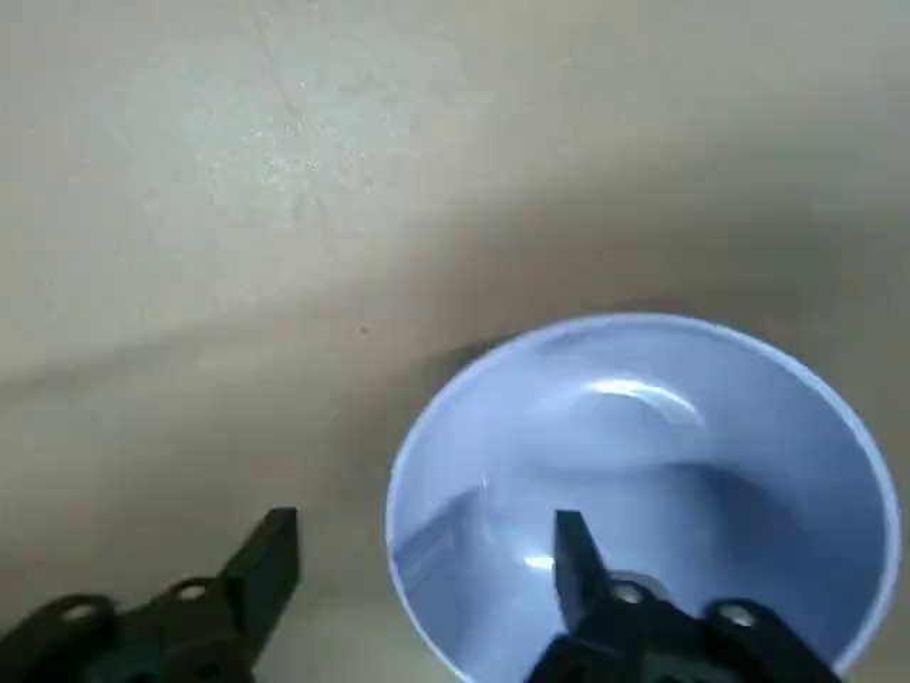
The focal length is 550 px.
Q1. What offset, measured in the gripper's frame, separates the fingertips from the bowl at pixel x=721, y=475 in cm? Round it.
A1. Go 10 cm right, 0 cm up and 3 cm forward.

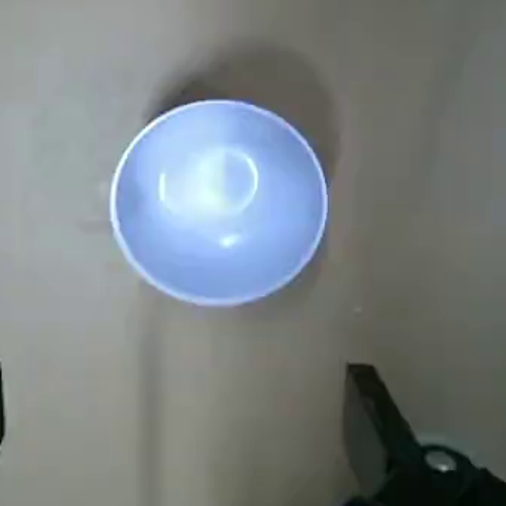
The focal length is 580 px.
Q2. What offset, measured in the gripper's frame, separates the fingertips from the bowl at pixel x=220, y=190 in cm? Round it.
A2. Go 1 cm right, 1 cm up and 25 cm forward.

